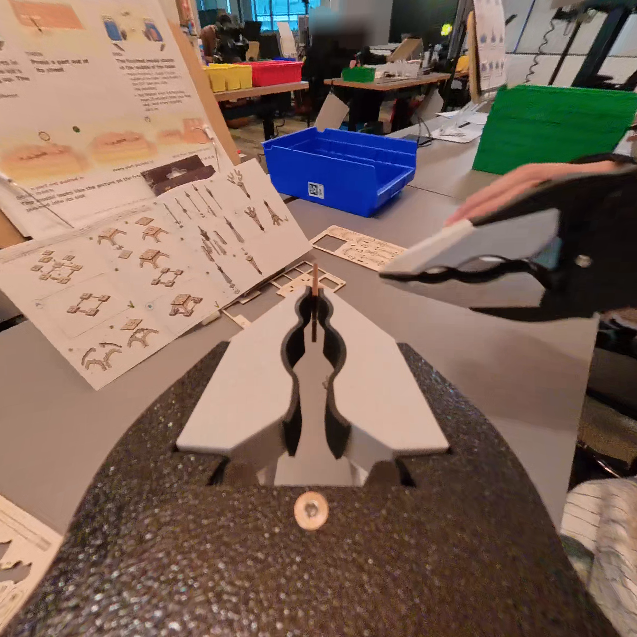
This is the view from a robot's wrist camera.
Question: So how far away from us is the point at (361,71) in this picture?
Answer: 280.3cm

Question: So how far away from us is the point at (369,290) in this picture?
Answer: 41.9cm

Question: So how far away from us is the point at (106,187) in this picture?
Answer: 34.1cm

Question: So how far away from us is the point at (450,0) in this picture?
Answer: 431.8cm

